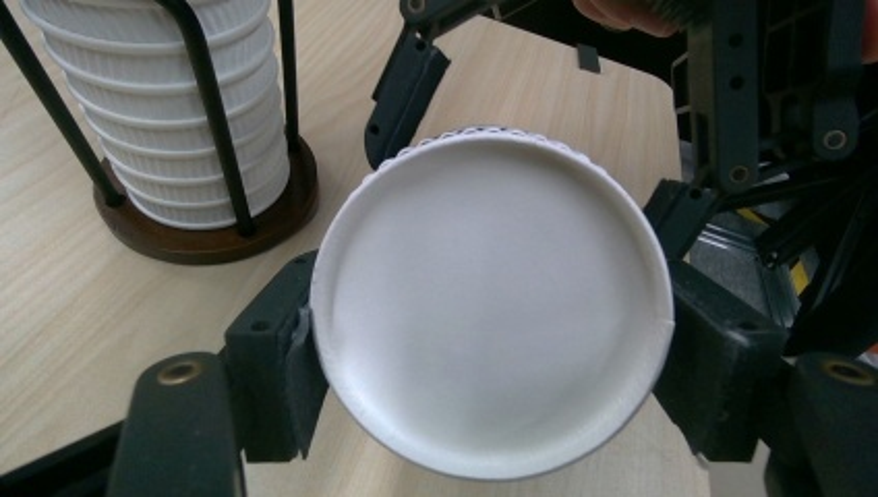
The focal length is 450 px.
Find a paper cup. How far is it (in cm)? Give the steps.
Location: (491, 305)
Endpoints: (366, 180), (616, 431)
Apparent size = √((616 − 366)² + (431 − 180)²) = 354 px
Physical size ≈ 5.9 cm
Depth = focal length × physical size / apparent size = 450 × 5.9 / 354 = 7.5 cm
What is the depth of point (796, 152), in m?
0.115
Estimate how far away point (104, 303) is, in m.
0.195
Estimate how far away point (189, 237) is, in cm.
21.0
